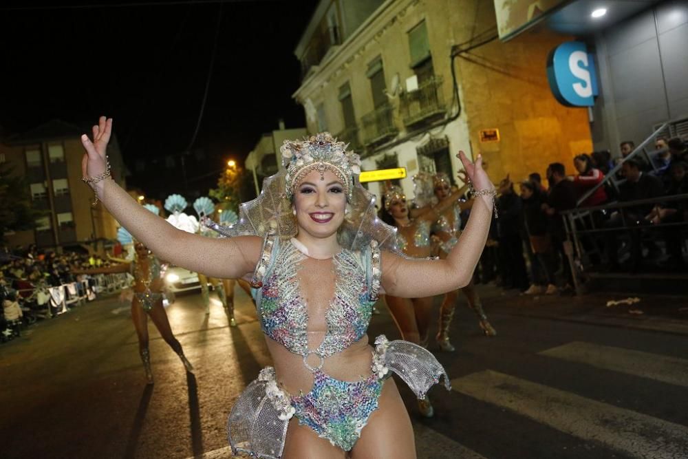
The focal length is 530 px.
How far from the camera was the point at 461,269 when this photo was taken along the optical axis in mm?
2361

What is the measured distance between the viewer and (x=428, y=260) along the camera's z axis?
2.52 meters

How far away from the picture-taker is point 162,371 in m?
7.98

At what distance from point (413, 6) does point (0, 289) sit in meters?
16.4

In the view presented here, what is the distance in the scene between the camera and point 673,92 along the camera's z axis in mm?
11758

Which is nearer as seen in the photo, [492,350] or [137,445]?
[137,445]

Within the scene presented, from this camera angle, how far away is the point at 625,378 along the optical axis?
16.2 ft

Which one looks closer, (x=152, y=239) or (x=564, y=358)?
(x=152, y=239)

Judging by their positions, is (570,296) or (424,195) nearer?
(424,195)

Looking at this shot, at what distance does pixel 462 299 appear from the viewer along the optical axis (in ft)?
36.2

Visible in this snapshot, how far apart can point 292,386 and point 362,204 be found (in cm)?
100

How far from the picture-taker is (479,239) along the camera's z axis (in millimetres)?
2354

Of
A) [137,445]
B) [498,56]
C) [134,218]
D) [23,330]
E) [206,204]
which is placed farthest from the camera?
[498,56]

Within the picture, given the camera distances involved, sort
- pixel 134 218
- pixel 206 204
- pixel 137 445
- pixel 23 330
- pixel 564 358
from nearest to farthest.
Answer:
pixel 134 218
pixel 137 445
pixel 564 358
pixel 206 204
pixel 23 330

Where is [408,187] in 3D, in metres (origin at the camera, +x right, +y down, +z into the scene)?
(2.84, -1.85, 23.53)

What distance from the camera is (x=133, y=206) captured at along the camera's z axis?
7.11 feet

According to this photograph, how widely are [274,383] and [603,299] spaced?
7.81 metres

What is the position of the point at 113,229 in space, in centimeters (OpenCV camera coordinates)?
(-2492, 0, 5766)

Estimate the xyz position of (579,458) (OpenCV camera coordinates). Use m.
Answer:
(1.56, 1.52, 3.53)

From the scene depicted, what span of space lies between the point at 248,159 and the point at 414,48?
99.4 ft

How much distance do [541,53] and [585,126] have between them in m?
3.29

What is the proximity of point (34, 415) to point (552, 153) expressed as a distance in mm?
18227

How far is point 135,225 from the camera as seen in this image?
216 cm
